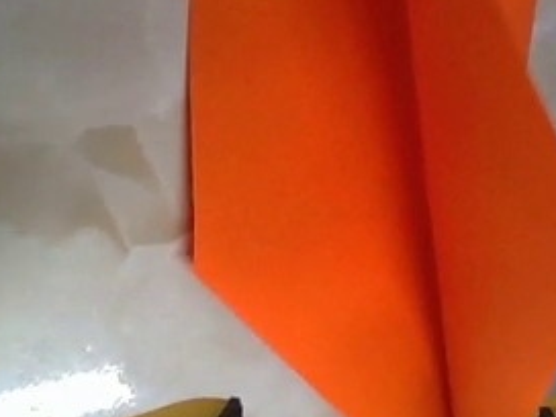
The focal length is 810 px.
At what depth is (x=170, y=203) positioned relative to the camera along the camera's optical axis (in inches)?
5.35

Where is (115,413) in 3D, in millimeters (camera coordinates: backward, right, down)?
(-139, -26, 33)

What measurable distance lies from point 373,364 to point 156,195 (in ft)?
0.239

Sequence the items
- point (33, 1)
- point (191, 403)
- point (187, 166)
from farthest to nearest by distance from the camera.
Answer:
point (187, 166)
point (33, 1)
point (191, 403)

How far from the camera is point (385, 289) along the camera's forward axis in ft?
0.585

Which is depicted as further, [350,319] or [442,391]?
[442,391]

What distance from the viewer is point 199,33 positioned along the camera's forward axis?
131 millimetres

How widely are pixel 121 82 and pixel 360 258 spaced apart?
0.068 m

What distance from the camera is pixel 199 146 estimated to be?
136 millimetres

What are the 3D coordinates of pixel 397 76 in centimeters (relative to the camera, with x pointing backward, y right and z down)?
(-16.4, 2.5, -2.7)

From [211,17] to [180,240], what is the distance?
0.123 ft

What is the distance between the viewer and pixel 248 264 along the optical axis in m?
0.150

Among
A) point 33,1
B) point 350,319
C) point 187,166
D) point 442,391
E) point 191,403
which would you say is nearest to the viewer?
point 191,403

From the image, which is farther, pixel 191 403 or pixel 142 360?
pixel 142 360

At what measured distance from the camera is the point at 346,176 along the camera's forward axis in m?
0.161

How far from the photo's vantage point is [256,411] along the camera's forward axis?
0.528 feet

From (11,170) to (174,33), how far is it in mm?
32

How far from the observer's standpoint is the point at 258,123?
0.470 feet

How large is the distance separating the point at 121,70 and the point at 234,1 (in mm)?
23

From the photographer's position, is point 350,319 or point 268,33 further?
point 350,319

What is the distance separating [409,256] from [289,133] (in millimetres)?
49

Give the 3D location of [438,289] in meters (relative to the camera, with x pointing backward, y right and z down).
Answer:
(-0.180, 0.036, 0.018)

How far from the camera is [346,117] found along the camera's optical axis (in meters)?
0.158
